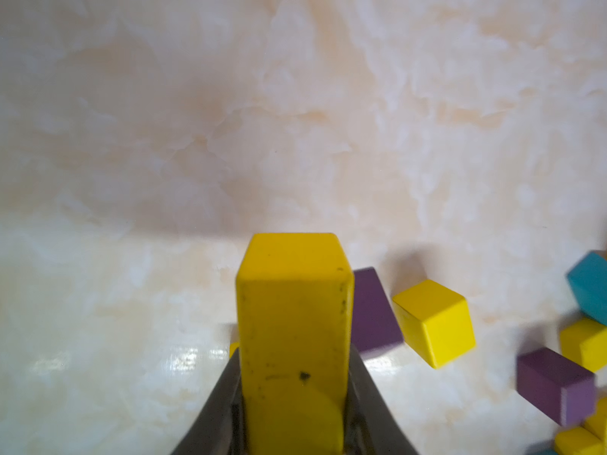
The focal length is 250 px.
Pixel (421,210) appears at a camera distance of 6.5 inches.
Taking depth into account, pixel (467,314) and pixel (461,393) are 3.5 inches apart.
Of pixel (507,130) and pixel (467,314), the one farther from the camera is pixel (507,130).
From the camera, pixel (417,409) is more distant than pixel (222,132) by 2.5 inches.
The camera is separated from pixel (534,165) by 7.1 inches.
